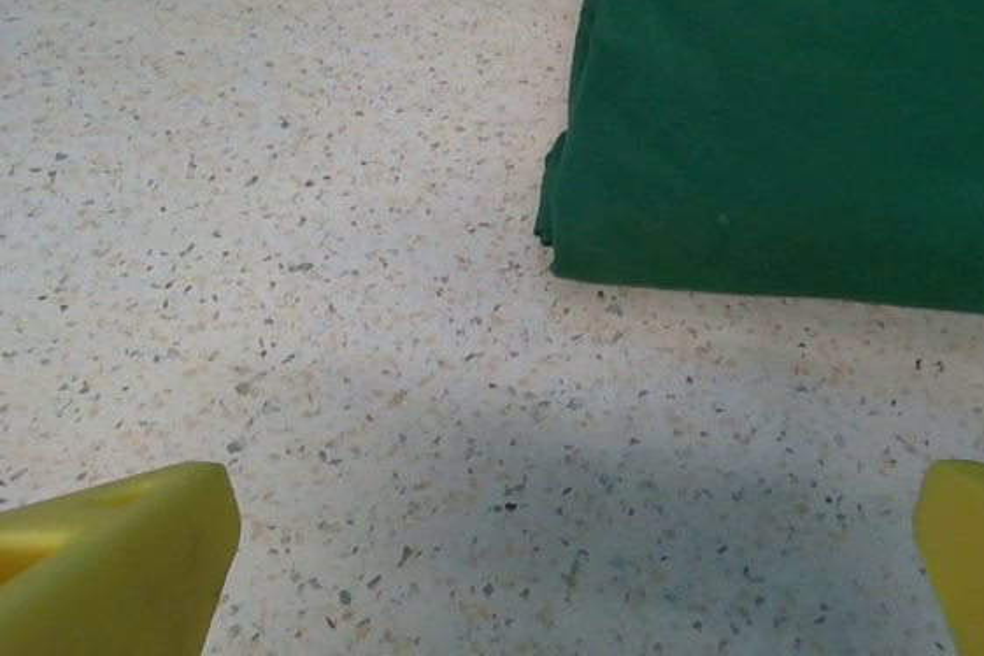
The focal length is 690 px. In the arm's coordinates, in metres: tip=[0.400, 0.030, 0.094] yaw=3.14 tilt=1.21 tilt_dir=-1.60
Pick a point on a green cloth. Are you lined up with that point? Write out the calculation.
Green cloth: pixel (820, 111)
Spot straight below the gripper: (546, 646)
Gap right in the picture ≈ 0.089 m
Gap up in the picture ≈ 0.152 m
Picture right, in the arm's axes = (cos(yaw), sin(yaw)) = (cos(3.14), sin(3.14)) = (-1.000, 0.002)
Picture up, in the arm's axes = (-sin(yaw), cos(yaw)) = (-0.002, -1.000)
Move = gap right × picture right + gap up × picture up = 0.089 × (-1.000, 0.002) + 0.152 × (-0.002, -1.000) = (-0.089, -0.152) m
Goal = tip + move = (0.400, 0.030) + (-0.089, -0.152) = (0.311, -0.122) m
Length of the move = √((-0.089)² + (-0.152)²) = 0.176 m
Lined up (within 0.02 m)? 0.176 ≥ 0.02, so no
